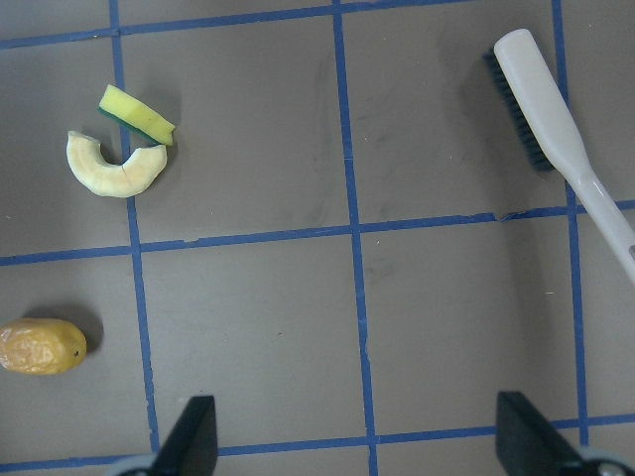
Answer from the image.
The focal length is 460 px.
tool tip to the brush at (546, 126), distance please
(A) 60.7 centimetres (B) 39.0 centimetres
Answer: B
